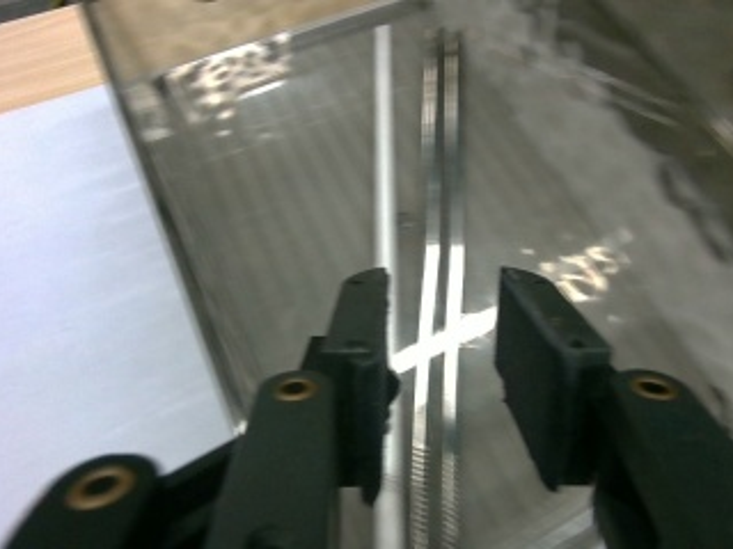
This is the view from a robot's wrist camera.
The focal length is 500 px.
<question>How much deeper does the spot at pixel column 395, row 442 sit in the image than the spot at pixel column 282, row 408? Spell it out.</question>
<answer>Eleven centimetres</answer>
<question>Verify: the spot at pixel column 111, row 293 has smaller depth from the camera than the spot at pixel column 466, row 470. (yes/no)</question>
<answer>No</answer>
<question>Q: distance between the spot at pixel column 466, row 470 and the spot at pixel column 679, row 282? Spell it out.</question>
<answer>Twelve centimetres</answer>
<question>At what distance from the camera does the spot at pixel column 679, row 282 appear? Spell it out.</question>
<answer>Nineteen centimetres</answer>
